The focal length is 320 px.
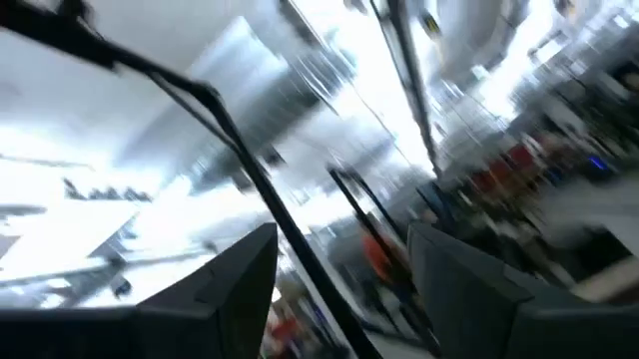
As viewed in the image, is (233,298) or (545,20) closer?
(233,298)

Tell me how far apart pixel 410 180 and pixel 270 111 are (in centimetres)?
242.2

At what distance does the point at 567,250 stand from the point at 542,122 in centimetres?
284.7

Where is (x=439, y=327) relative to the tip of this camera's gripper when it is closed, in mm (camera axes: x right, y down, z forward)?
(21, 21, -24)

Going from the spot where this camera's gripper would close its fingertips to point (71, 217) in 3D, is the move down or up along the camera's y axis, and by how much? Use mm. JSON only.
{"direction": "down", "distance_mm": 299}

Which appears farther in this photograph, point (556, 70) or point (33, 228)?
point (556, 70)

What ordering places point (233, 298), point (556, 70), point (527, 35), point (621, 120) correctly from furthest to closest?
point (556, 70) > point (621, 120) > point (527, 35) > point (233, 298)

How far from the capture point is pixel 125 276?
3.32m

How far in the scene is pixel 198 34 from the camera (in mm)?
1945

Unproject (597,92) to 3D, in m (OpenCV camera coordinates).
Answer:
(3.570, -1.118, 4.134)

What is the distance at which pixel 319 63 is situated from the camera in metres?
2.57

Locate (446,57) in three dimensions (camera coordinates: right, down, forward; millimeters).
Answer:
(1272, -1218, 3229)

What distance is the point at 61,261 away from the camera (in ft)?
9.63

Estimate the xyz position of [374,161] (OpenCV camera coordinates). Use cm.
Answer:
(71.2, -23.5, 417.7)

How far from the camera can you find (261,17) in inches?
80.54

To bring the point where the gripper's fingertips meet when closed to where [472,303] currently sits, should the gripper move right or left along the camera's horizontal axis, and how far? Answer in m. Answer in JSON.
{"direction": "right", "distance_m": 0.023}

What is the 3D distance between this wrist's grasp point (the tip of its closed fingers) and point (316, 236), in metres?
3.83

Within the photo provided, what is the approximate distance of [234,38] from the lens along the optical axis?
208.1 cm

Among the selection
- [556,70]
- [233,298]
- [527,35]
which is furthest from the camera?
[556,70]

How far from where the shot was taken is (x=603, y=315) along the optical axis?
0.04m

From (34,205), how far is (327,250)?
8.819ft

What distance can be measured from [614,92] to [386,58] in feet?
10.90

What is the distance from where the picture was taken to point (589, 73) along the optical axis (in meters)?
4.26

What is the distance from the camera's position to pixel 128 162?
100.26 inches

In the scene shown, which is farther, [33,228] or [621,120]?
[621,120]

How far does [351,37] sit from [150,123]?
5.362ft

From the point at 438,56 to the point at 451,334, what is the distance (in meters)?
3.53
